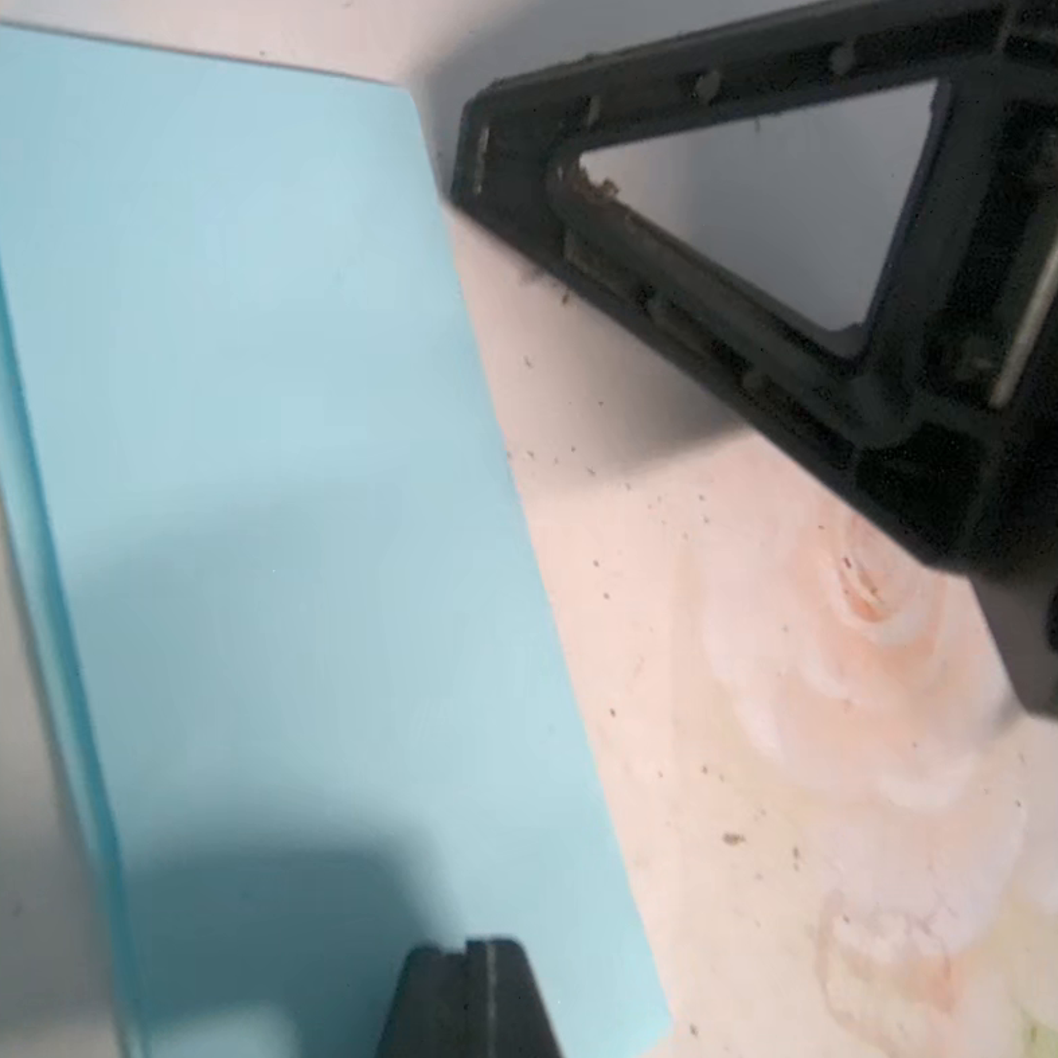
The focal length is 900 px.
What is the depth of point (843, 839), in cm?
14.0
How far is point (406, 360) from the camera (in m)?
0.118
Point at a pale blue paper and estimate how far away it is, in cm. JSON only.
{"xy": [330, 707], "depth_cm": 10.1}
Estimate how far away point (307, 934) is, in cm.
9.4
